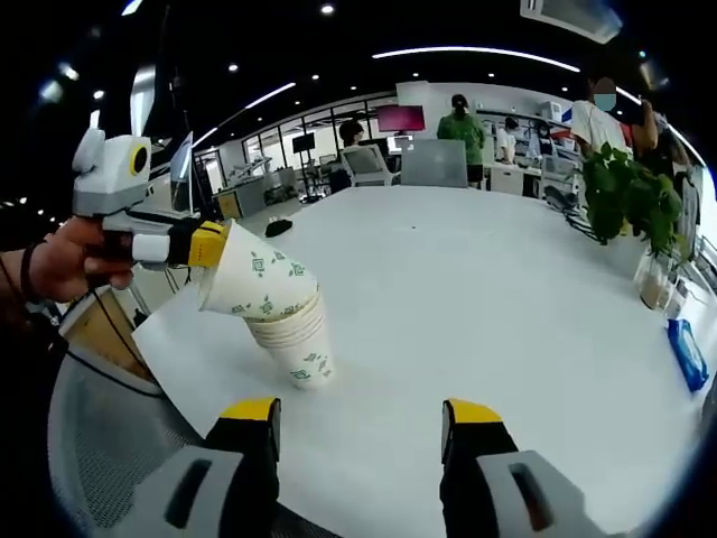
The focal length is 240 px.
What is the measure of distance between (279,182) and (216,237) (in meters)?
5.617

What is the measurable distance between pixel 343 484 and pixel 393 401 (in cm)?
9.8

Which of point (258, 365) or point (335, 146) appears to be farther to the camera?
point (335, 146)

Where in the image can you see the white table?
[482,303]

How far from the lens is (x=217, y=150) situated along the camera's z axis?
15.478 feet

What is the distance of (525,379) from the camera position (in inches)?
7.81

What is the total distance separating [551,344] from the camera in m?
0.224

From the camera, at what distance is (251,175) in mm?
4604

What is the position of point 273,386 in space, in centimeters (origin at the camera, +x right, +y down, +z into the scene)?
(-10.2, 11.8, 24.6)

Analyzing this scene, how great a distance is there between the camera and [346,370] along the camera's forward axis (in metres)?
0.257

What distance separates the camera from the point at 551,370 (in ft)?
0.639

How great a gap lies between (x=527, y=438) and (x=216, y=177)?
272.02 inches

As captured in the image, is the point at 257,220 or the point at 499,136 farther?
the point at 257,220

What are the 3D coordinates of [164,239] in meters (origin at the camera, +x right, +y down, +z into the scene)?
(-0.149, -0.036, 0.130)

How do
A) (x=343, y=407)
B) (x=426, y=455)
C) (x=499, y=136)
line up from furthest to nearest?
(x=499, y=136), (x=343, y=407), (x=426, y=455)

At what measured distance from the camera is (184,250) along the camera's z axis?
0.475 ft

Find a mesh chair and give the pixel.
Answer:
(106,450)

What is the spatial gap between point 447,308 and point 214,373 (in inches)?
13.51

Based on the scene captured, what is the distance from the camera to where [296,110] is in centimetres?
462.3
